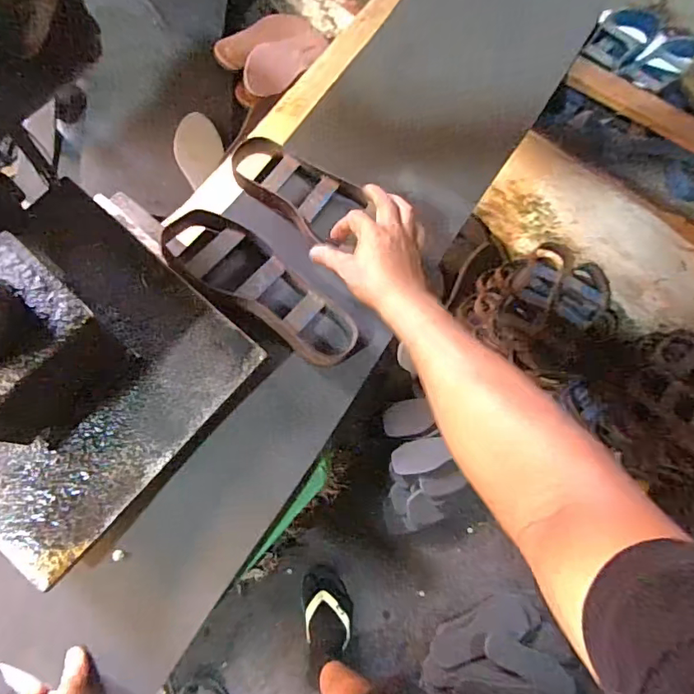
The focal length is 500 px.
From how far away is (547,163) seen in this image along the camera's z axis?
98.6cm

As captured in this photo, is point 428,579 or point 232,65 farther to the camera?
point 428,579

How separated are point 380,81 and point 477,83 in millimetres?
133

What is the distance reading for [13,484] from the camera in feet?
1.40

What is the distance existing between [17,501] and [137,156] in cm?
75.5

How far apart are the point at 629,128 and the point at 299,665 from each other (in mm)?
1241

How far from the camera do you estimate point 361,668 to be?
1.16 metres

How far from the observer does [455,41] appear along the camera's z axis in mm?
741

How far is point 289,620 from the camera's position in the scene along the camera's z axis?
3.882ft

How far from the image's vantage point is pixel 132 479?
0.45 meters

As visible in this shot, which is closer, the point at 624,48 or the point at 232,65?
the point at 624,48

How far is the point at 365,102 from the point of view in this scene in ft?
2.35

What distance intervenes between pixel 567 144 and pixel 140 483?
0.88 metres

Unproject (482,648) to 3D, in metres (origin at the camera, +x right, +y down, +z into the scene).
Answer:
(0.278, 0.655, 1.139)

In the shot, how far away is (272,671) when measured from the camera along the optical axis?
3.758 feet

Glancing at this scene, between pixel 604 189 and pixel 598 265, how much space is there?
181 millimetres

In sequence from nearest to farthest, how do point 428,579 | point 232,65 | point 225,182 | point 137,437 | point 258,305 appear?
point 137,437
point 258,305
point 225,182
point 232,65
point 428,579

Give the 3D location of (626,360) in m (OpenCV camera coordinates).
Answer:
(0.533, 0.028, 1.085)

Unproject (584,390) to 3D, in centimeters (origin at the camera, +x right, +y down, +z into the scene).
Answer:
(47.9, 9.3, 113.6)

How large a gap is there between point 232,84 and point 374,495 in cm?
97.9

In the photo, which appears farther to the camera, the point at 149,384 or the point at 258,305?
the point at 258,305

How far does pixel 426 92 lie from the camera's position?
0.74 m

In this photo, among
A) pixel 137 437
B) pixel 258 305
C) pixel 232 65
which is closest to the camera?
pixel 137 437
